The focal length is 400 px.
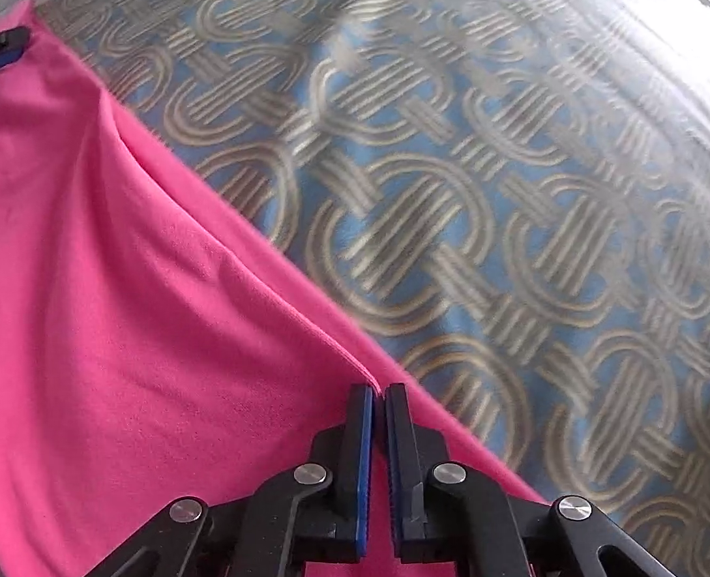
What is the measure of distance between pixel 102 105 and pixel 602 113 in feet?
1.009

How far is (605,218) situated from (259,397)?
0.188m

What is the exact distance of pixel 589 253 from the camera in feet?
0.566

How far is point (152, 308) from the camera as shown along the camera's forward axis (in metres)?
0.141

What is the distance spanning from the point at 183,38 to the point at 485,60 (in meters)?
0.197

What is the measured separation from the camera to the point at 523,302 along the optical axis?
159 mm

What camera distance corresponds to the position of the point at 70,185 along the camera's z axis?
15.5 centimetres

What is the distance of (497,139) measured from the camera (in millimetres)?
192

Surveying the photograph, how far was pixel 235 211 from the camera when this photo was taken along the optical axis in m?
0.161

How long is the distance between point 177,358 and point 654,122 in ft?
1.134

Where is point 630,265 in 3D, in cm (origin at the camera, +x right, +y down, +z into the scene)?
(14.2, -1.2, 17.4)

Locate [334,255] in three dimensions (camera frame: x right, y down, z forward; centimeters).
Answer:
(-0.8, -1.3, 15.8)

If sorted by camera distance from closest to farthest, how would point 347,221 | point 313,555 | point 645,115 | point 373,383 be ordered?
point 313,555 → point 373,383 → point 347,221 → point 645,115

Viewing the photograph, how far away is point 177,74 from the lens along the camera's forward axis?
0.648 feet

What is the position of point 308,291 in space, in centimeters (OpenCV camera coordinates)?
(-1.7, 0.1, 14.9)

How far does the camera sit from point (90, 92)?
6.90 inches

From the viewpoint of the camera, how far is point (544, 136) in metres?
0.199

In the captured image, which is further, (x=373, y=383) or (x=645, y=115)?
(x=645, y=115)

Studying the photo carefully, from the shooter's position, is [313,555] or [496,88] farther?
[496,88]

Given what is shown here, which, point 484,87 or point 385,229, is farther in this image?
point 484,87

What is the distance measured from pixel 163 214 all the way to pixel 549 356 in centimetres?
16.7

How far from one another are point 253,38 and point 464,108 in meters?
0.136

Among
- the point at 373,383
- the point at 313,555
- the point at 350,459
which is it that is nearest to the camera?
the point at 313,555
